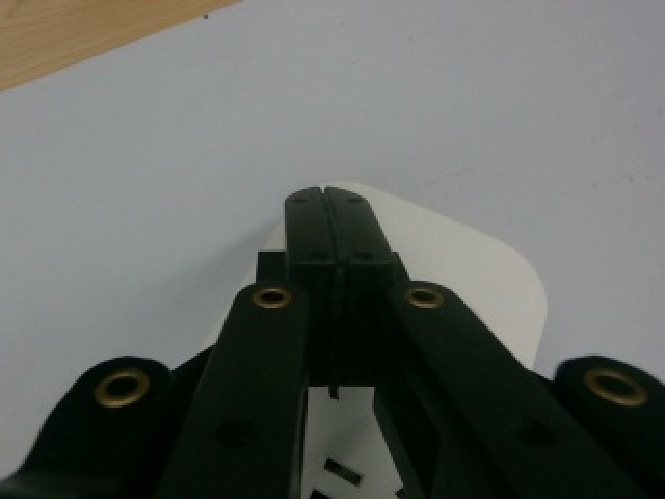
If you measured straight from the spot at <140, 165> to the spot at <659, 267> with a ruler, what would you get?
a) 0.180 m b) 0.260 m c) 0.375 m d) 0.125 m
a
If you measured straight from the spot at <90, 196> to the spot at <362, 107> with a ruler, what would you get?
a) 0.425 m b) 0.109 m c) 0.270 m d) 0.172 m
b
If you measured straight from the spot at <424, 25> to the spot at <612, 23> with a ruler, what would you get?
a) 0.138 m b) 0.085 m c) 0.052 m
b
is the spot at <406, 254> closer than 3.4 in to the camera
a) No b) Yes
a
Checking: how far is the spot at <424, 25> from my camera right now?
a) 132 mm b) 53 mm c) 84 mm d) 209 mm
d
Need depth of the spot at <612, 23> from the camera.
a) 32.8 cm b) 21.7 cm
b
